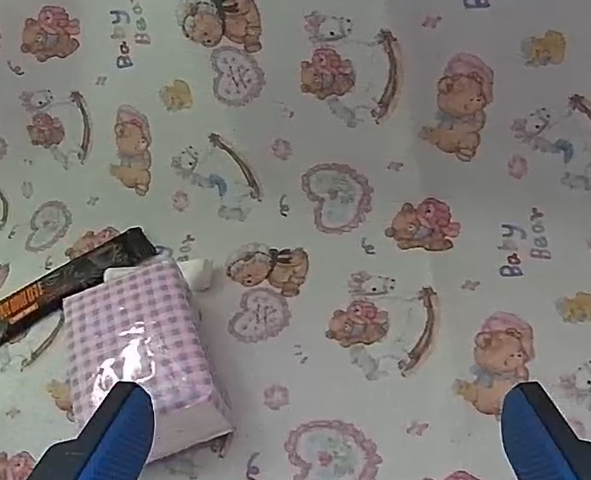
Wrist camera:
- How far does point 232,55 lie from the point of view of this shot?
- Approx. 0.225 m
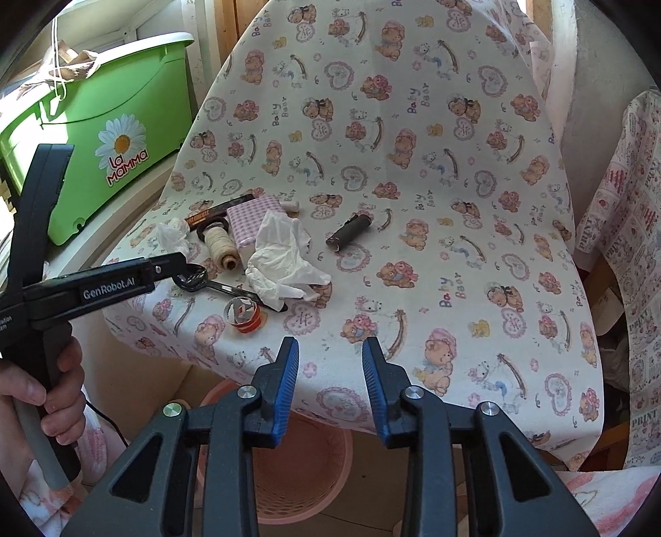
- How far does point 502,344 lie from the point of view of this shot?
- Approx. 0.152 m
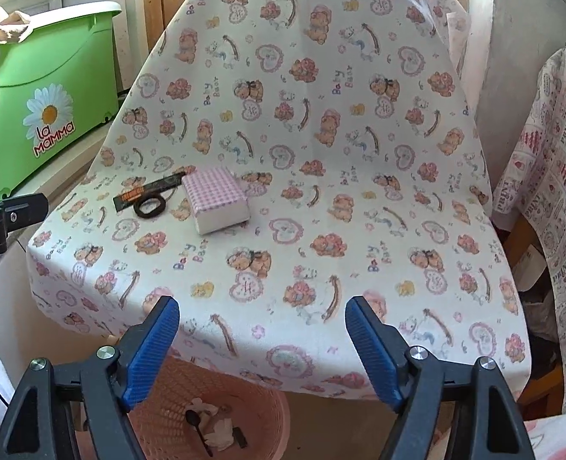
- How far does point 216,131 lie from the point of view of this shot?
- Approx. 0.325 m
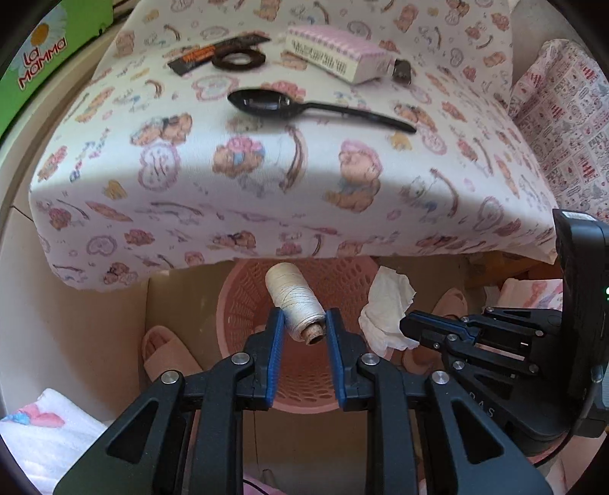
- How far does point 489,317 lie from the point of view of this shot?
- Approx. 0.127 m
